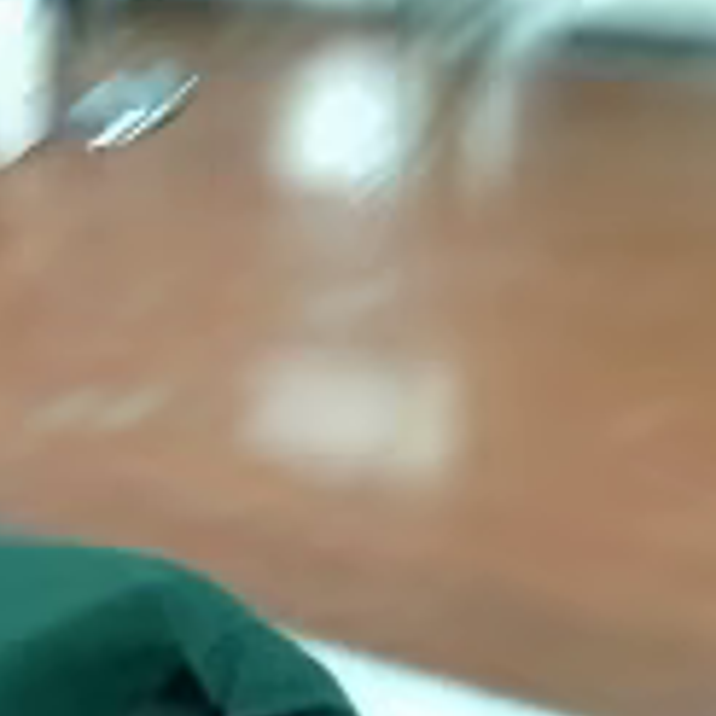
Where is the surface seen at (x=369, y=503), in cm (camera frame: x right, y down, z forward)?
(0.9, 10.9, 100.2)

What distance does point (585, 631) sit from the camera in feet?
2.951

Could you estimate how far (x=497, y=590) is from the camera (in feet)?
3.048

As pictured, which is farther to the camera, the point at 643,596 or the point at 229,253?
the point at 229,253

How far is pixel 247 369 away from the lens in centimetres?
113.2

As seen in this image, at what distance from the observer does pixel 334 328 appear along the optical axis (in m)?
1.174

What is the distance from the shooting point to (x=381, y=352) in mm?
1146

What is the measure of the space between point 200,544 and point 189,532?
1.5 centimetres

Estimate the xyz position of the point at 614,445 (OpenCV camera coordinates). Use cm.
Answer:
(19.4, 6.7, 104.3)

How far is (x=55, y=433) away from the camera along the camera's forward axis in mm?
1072

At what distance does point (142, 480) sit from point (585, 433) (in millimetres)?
345

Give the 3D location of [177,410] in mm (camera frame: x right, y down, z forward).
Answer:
(-149, 43, 1092)

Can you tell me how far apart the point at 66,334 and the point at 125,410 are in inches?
4.96

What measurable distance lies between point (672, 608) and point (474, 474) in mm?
183

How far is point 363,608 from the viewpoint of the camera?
91.8 cm

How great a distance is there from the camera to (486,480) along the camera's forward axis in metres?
1.018

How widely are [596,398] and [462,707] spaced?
325 millimetres

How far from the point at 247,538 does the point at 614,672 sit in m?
0.275

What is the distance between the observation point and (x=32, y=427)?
108.1cm

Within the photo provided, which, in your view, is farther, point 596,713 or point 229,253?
point 229,253
